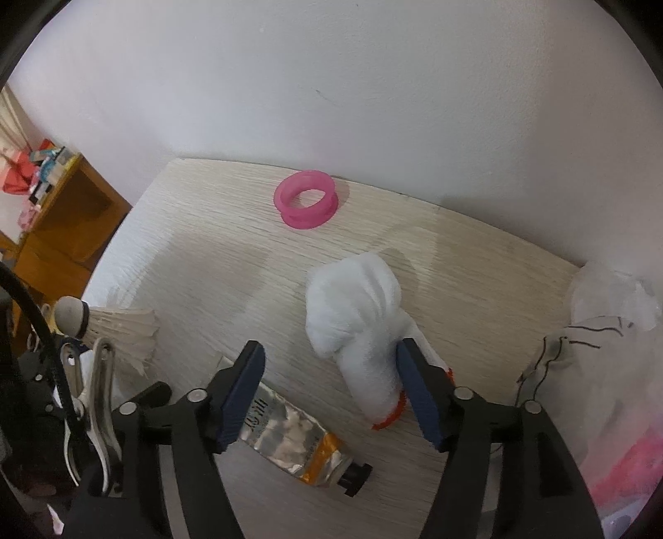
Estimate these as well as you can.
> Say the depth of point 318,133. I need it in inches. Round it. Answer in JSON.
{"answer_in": 6}
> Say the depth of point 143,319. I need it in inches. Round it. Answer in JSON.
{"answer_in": 6}
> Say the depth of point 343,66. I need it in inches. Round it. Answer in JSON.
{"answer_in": 4}
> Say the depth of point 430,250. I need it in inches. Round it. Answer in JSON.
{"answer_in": 5}
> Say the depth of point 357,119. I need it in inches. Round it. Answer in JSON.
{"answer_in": 5}
